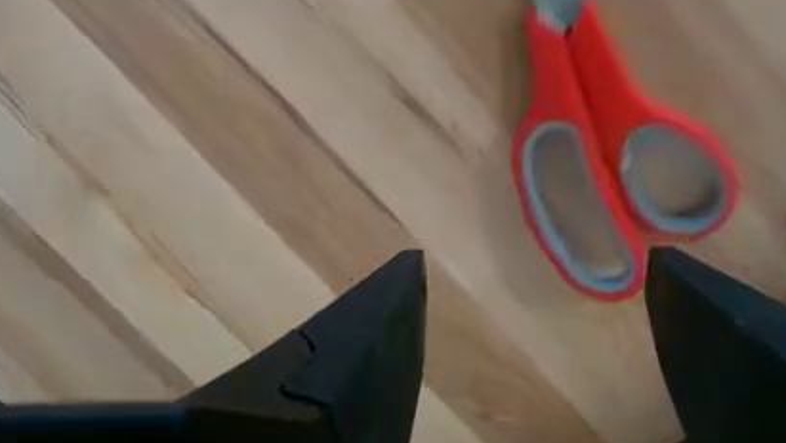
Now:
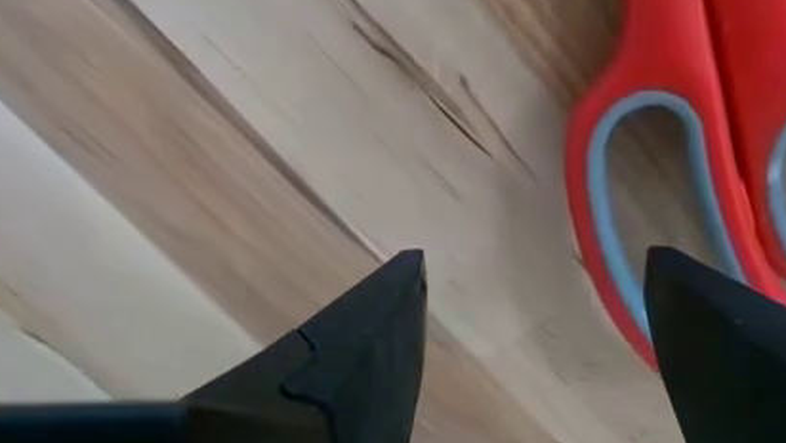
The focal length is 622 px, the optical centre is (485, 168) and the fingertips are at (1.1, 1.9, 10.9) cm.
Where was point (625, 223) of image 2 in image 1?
[547, 200]
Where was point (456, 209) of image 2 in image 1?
[455, 199]
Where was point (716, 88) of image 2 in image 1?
[587, 119]
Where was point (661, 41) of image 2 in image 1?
[553, 94]
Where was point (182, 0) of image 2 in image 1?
[299, 83]
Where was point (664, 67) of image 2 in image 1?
[558, 109]
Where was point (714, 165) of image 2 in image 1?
[592, 161]
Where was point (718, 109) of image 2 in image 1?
[590, 130]
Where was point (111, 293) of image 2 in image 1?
[243, 262]
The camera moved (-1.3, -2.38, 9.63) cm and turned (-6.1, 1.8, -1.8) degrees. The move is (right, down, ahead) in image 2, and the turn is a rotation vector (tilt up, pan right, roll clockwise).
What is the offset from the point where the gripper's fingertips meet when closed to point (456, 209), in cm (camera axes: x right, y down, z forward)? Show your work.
Same point in image 1: (455, 199)
Lens distortion: small
With the camera's turn undone = (455, 199) rotated by (6.1, -1.8, 1.8) degrees = (435, 131)
Parallax in y = 131 - 209 = -78 px
Pixels from centre = 131 - 168 = -37 px
Depth = (focal length * move down - pixels from centre * move ahead) / parallax = (622 * (-2.38) - (-37) * 9.63) / (-78) = (-1480.36 - (-356.31)) / (-78) = -1124.05 / (-78) = 14.4 cm
Right of the camera = (x - centre x) * depth / focal length = (456 - 485) * 14.4 / 622 = -0.7 cm
Down from the camera = (y - centre y) * depth / focal length = (209 - 168) * 14.4 / 622 = 0.9 cm
Offset = (right, down, depth) - fingertips = (-0.7, 0.9, 14.4) - (1.1, 1.9, 10.9) = (-1.8, -1.0, 3.5) cm
Between the fingers? no
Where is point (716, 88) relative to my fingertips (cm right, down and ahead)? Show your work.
Same point in image 1: (587, 119)
Lens distortion: small
With the camera's turn undone = (587, 119) rotated by (6.1, -1.8, 1.8) degrees = (571, 55)
Parallax in x = 571 - 716 = -145 px
Pixels from centre = 571 - 485 = 86 px
Depth = (focal length * move right - pixels from centre * move ahead) / parallax = (622 * (-1.3) - 86 * 9.63) / (-145) = (-808.6 - 828.18) / (-145) = -1636.78 / (-145) = 11.3 cm
Right of the camera = (x - centre x) * depth / focal length = (716 - 485) * 11.3 / 622 = 4.2 cm
Down from the camera = (y - centre y) * depth / focal length = (88 - 168) * 11.3 / 622 = -1.5 cm
Offset = (right, down, depth) - fingertips = (4.2, -1.5, 11.3) - (1.1, 1.9, 10.9) = (3.1, -3.4, 0.4) cm
Between the fingers? no
